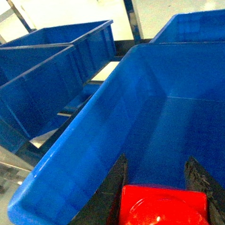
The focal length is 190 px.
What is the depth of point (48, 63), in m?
0.574
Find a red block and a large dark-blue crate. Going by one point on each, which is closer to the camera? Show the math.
Red block: pixel (163, 210), depth ≈ 6.3 cm
Large dark-blue crate: pixel (103, 122), depth ≈ 36.5 cm
Compare the depths: 6.3 < 36.5
Closer: red block
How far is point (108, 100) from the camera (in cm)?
37.5
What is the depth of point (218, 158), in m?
0.395
